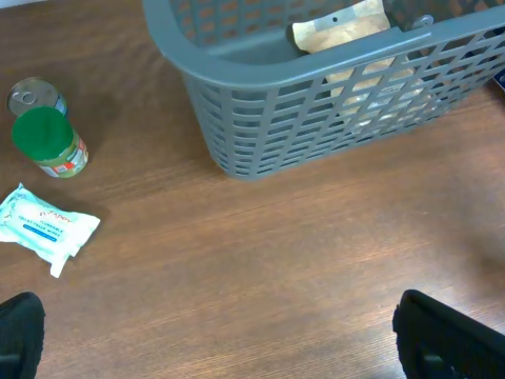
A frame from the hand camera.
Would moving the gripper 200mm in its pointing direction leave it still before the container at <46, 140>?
yes
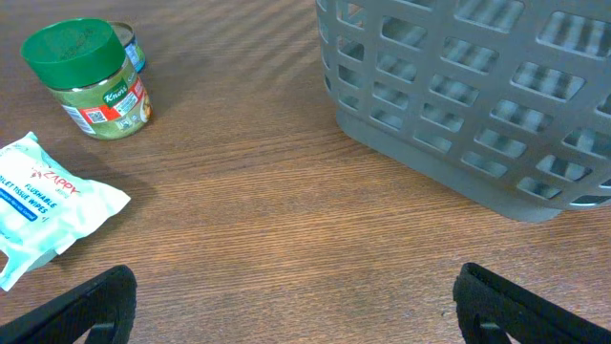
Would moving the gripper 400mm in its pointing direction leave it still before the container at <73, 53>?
no
